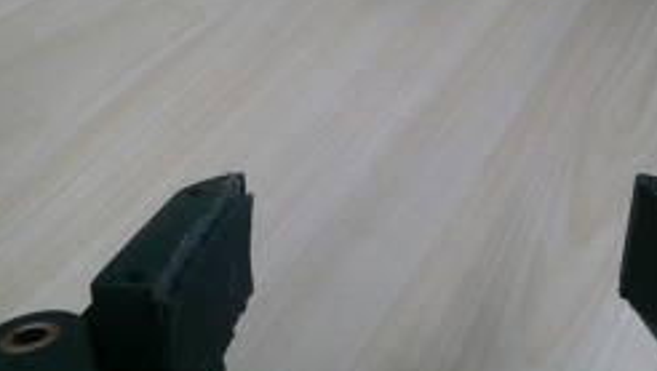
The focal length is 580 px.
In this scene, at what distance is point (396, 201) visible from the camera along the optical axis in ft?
0.591

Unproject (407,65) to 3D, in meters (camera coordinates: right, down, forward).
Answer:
(0.030, -0.045, 0.217)

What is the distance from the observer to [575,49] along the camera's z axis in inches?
8.76

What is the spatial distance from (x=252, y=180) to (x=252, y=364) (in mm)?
59

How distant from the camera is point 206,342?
3.17 inches

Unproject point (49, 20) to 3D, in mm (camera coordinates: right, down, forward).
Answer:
(-106, -63, 231)

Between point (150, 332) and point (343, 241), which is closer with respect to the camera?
point (150, 332)

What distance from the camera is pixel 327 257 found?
0.169 m

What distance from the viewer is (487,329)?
15.5cm

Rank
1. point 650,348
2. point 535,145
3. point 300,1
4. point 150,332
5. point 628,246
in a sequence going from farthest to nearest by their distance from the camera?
point 300,1 > point 535,145 > point 650,348 > point 628,246 > point 150,332

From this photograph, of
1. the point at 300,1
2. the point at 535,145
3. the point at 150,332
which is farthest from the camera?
the point at 300,1

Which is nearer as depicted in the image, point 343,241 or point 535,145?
point 343,241

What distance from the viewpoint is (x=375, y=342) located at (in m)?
0.154

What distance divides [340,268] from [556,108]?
0.334 ft

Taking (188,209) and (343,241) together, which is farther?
(343,241)

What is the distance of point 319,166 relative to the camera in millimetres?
188

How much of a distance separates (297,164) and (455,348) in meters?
0.076

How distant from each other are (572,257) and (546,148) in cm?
4.3

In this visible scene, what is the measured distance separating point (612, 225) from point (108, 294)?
6.09 inches

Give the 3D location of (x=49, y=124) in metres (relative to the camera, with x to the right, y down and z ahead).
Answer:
(-0.091, -0.020, 0.200)

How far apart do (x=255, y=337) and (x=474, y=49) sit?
0.138 meters

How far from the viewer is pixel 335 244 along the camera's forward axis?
171 millimetres

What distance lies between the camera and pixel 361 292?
16.2 centimetres
